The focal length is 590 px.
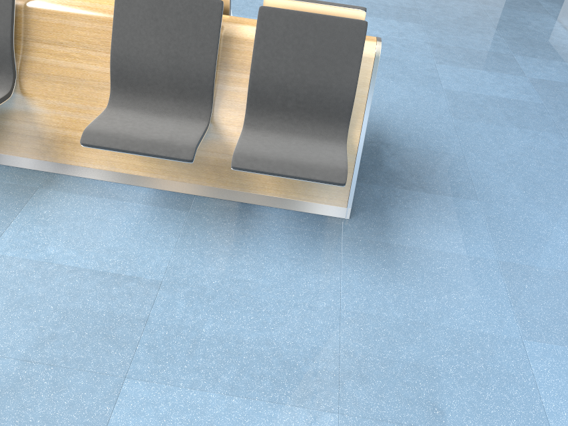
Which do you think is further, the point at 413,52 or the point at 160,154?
the point at 413,52

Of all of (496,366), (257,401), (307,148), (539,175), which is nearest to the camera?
(257,401)

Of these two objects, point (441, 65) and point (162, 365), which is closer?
point (162, 365)

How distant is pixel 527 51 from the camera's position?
209 inches

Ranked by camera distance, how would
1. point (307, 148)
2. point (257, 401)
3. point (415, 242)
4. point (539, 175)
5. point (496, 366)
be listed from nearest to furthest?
point (257, 401), point (496, 366), point (307, 148), point (415, 242), point (539, 175)

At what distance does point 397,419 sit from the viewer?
203 cm

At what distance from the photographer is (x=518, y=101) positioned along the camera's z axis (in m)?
4.38

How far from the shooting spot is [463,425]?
2.05 metres

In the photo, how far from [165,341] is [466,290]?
132 centimetres

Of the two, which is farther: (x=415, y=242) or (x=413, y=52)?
(x=413, y=52)

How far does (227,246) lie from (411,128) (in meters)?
1.73

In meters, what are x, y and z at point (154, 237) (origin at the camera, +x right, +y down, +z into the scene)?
(-0.58, 0.11, 2.63)

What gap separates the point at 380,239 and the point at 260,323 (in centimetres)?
82

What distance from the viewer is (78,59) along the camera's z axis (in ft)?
9.09

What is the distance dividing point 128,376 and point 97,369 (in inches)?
4.4

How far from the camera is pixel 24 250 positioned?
245 centimetres

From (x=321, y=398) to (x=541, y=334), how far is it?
3.31ft

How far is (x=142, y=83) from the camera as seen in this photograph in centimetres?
274

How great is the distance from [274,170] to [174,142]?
0.44 meters

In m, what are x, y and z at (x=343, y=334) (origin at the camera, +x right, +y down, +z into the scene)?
(0.23, 0.47, 2.31)

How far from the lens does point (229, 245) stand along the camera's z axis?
265cm

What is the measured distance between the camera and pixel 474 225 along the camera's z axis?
3.02 meters

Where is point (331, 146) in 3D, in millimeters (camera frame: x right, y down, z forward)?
(219, -304, 2706)
